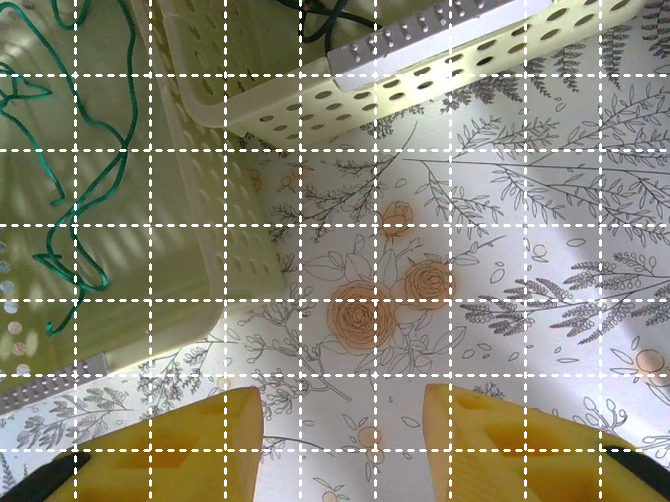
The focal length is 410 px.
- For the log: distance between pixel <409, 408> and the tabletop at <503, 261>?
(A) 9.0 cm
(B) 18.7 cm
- (A) 9.0 cm
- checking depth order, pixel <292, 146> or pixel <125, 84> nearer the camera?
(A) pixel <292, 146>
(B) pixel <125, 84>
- (A) pixel <292, 146>
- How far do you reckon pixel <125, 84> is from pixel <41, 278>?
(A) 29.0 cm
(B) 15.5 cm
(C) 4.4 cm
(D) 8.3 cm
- (B) 15.5 cm
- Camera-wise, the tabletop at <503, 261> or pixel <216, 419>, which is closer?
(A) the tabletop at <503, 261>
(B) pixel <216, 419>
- (B) pixel <216, 419>
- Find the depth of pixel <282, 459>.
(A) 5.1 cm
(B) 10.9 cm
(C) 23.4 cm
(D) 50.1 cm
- (C) 23.4 cm
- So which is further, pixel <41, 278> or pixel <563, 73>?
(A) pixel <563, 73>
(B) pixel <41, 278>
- (B) pixel <41, 278>
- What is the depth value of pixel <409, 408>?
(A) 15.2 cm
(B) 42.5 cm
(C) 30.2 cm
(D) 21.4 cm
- (D) 21.4 cm
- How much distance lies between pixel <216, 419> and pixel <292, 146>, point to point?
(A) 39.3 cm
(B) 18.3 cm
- (B) 18.3 cm
